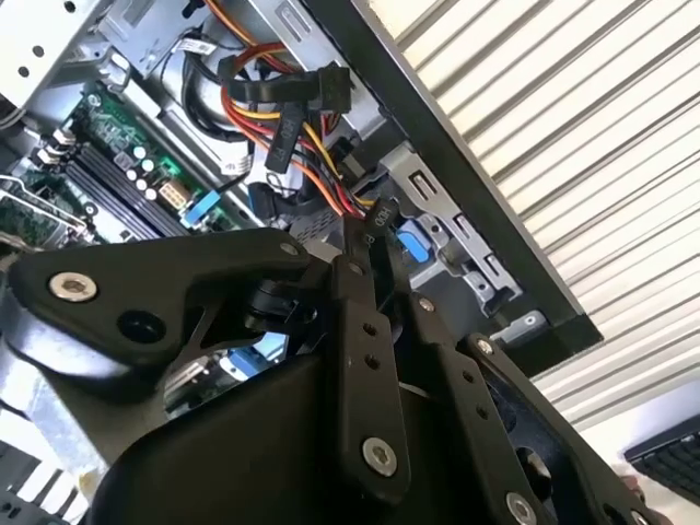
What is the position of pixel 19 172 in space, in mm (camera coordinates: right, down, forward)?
(-245, -66, 317)

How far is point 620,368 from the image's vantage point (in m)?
0.420

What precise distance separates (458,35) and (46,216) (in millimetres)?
335

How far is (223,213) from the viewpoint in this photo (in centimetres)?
33.5

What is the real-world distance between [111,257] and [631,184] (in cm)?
36.8

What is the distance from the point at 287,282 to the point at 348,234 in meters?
0.041

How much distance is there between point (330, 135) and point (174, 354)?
9.68 inches

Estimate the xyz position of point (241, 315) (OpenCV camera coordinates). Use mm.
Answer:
(-27, 13, 106)

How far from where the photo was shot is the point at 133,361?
6.3 centimetres

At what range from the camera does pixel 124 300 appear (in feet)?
0.230

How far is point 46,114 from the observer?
1.026 feet

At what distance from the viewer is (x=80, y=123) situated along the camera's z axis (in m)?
0.304

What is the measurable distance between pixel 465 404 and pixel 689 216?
36.3cm

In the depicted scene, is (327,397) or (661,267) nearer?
(327,397)

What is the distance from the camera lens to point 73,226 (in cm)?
33.6

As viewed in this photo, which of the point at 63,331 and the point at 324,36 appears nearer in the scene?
the point at 63,331

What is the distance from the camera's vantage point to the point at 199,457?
5.8 centimetres

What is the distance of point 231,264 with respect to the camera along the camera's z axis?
0.093 m

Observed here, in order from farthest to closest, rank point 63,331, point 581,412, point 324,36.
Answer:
point 581,412
point 324,36
point 63,331

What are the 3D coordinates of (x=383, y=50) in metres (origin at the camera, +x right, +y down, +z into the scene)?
(0.011, -0.067, 0.136)

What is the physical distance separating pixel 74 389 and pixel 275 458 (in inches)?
1.24

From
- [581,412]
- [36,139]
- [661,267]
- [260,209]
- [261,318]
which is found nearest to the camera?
[261,318]
